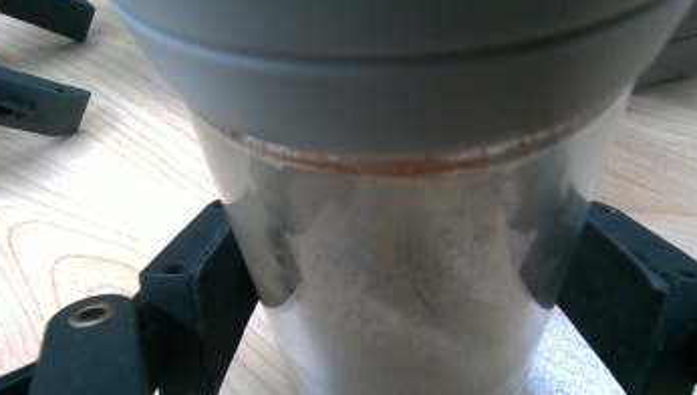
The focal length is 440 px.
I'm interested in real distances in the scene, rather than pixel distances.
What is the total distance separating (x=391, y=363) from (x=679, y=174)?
5.79 inches

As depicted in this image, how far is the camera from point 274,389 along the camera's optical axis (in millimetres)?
122

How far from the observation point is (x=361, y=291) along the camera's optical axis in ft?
0.227

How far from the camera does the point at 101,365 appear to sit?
52 millimetres

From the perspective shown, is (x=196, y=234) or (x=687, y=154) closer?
(x=196, y=234)

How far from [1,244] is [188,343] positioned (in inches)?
5.39

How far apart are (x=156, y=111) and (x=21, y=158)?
0.057 meters

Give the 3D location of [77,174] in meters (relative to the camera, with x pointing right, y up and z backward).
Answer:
(-0.110, 0.009, -0.181)

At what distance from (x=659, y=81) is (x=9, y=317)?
0.857 feet

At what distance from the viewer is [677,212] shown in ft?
0.480

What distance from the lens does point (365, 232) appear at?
0.060 metres

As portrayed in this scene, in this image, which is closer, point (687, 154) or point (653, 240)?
point (653, 240)

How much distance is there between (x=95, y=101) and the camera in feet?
0.697

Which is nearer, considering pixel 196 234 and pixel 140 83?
pixel 196 234

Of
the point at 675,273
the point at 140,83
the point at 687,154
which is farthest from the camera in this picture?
the point at 140,83

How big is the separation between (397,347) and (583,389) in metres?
0.068

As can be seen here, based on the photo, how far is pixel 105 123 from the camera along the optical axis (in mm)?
201

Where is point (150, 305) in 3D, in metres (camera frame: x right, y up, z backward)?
(-0.029, -0.016, -0.066)

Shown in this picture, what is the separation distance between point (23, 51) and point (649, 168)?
314 mm

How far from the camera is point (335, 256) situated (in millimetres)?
65

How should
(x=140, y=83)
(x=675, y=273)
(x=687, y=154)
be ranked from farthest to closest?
1. (x=140, y=83)
2. (x=687, y=154)
3. (x=675, y=273)

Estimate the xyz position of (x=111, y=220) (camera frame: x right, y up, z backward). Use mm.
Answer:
(-87, -8, -165)

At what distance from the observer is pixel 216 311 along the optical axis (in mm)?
71
